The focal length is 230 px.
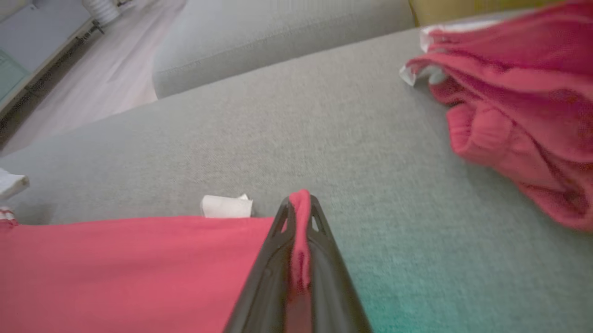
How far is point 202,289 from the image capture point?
12.6 cm

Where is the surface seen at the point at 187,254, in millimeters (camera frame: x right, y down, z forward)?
(-69, 44, 143)

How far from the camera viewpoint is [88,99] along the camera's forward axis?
4.586 ft

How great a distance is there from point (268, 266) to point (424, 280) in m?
0.091

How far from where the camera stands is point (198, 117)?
0.247m

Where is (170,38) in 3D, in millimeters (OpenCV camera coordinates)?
(-282, -328, 500)

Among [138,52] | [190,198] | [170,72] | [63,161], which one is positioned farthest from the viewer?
[138,52]

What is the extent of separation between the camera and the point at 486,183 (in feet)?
0.434

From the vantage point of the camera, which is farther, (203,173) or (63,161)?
(63,161)

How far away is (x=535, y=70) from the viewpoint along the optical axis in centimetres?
10.5

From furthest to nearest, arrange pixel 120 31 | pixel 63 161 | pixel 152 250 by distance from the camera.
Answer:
1. pixel 120 31
2. pixel 63 161
3. pixel 152 250

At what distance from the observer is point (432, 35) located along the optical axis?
160 millimetres

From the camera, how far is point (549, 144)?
9.5cm

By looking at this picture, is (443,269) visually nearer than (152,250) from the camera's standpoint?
Yes

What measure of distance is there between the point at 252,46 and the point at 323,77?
26.6 centimetres

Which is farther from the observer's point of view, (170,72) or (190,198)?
(170,72)

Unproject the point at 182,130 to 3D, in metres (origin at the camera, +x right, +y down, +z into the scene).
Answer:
(-0.120, -0.057, 0.238)

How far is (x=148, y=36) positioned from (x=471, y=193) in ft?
7.729

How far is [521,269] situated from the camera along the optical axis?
107 millimetres

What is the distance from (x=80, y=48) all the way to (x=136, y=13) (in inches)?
26.80

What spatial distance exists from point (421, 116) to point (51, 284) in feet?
0.973

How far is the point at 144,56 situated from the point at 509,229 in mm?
2035

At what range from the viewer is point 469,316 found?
103mm
